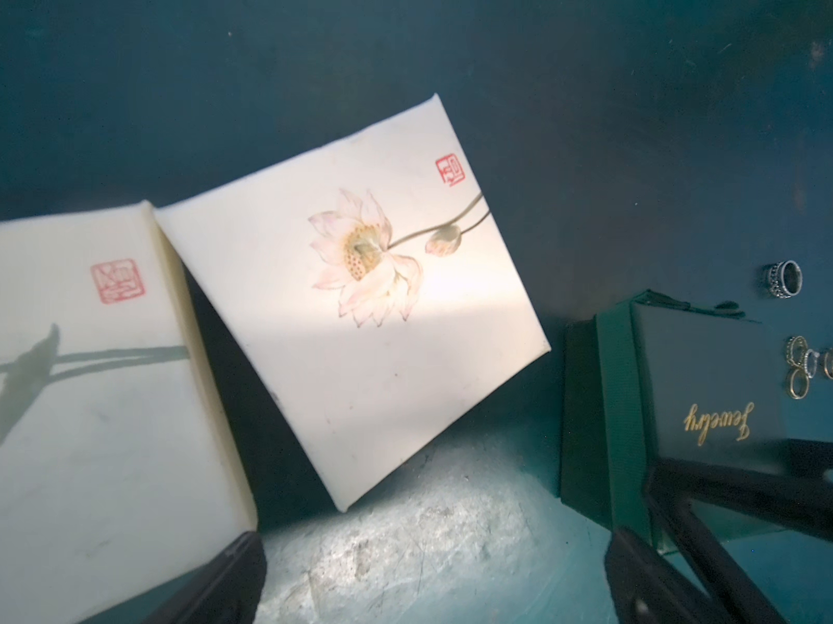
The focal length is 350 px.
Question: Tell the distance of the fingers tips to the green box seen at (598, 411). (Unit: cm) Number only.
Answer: 8.8

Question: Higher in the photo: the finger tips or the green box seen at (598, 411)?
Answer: the green box seen at (598, 411)

